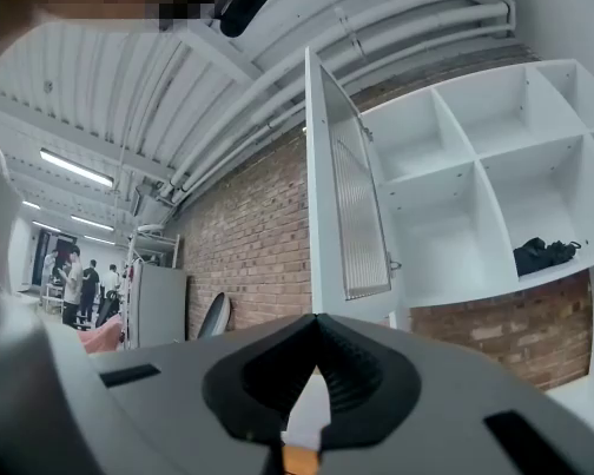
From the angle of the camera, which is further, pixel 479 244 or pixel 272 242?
pixel 272 242

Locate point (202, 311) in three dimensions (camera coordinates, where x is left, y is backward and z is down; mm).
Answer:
(945, -1629, 736)

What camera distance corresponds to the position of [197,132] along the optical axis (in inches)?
68.26

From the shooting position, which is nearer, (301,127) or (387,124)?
(387,124)

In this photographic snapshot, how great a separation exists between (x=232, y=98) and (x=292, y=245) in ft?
4.903

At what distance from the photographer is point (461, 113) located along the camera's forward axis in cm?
42.2

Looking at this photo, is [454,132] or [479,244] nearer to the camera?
[454,132]

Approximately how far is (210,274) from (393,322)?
1647 millimetres

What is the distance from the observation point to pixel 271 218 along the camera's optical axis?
1207 millimetres

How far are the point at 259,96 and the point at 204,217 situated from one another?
1453mm

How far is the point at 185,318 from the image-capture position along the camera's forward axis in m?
1.887

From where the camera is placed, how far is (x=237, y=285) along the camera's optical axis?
1.306 meters

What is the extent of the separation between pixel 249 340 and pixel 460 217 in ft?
2.306

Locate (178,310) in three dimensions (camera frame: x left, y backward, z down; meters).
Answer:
(1.295, -1.725, 0.799)

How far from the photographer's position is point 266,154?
145.6 cm

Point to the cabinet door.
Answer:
(343, 193)

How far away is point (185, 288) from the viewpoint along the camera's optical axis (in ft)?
6.005

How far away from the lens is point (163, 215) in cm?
300.8
